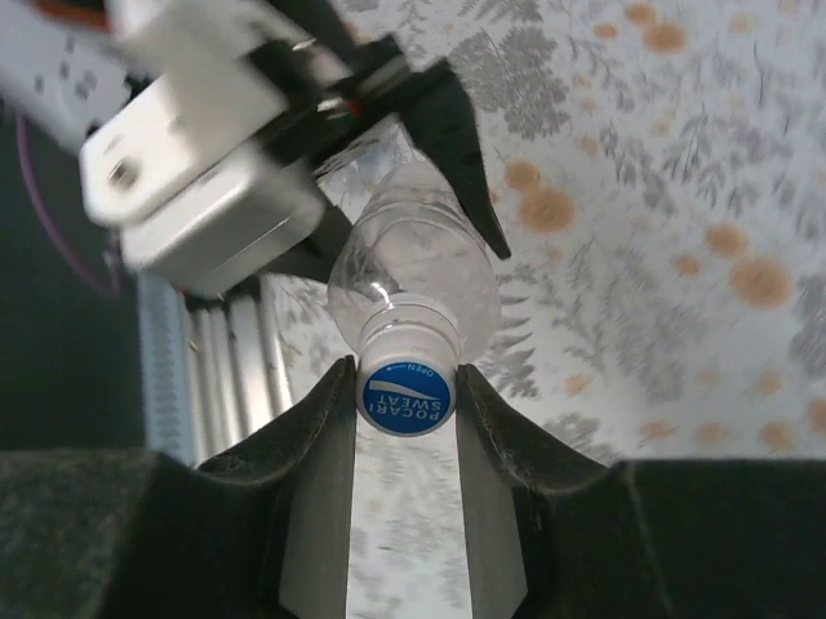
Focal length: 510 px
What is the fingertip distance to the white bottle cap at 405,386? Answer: That's about 29 mm.
